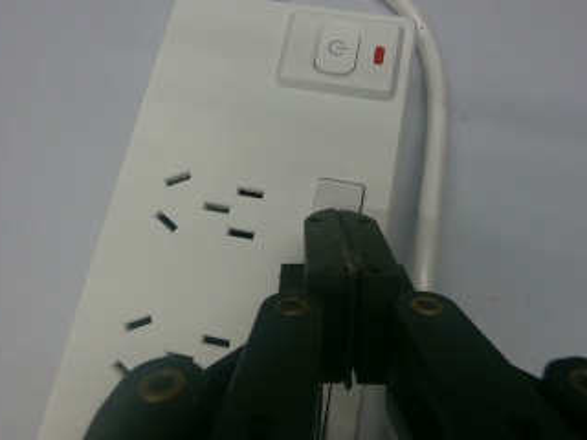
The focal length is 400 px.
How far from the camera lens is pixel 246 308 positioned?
11.2 cm

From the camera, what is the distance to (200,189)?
12.1cm

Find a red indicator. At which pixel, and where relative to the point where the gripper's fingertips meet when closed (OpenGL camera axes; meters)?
(378, 55), offset (0.016, 0.060, -0.013)

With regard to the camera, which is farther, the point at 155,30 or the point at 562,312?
the point at 155,30

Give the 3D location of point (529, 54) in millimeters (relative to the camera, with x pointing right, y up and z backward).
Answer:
(91, 64, -151)

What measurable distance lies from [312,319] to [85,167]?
125mm

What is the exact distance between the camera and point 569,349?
12.7 centimetres

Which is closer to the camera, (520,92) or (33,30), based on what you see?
(520,92)

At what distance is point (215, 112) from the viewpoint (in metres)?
0.13

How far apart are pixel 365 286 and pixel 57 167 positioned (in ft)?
0.45

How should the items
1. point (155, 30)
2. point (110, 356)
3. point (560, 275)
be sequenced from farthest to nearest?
point (155, 30) → point (560, 275) → point (110, 356)

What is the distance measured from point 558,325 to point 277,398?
0.388ft

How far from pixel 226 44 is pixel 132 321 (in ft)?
0.30

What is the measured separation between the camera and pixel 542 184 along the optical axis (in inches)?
5.50

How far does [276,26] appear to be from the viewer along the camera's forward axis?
0.13 metres

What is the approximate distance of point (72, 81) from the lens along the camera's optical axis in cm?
16.3

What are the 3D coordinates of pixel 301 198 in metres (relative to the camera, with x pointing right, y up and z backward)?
(0.003, 0.006, -0.118)

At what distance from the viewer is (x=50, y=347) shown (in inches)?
5.44
